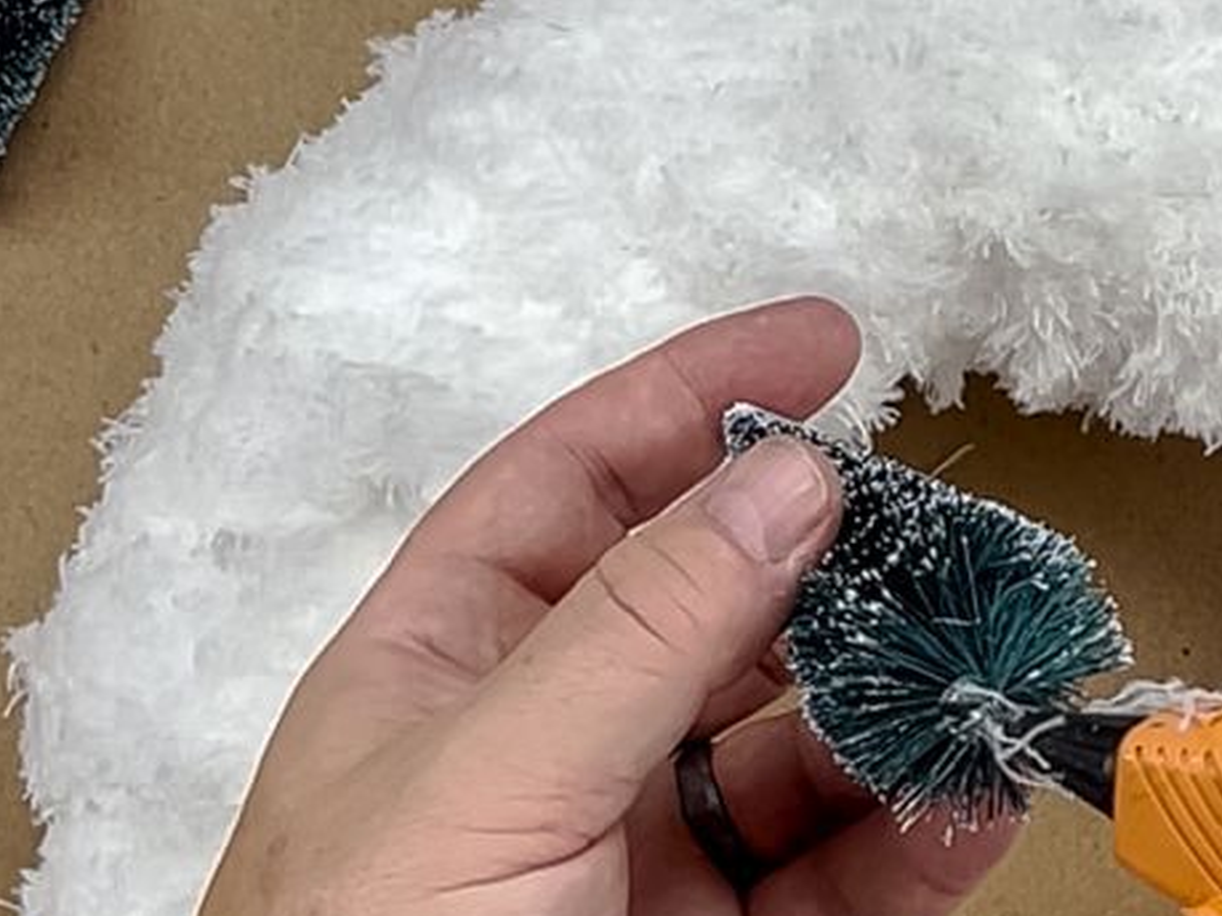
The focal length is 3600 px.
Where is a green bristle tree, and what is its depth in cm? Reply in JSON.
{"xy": [935, 635], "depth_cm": 45.3}
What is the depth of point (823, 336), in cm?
50.9
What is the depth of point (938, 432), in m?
0.624
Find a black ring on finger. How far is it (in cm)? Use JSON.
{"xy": [712, 818], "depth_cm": 51.6}
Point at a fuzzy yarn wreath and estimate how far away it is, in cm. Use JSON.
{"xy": [1151, 286], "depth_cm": 57.9}
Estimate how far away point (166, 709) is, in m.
0.580
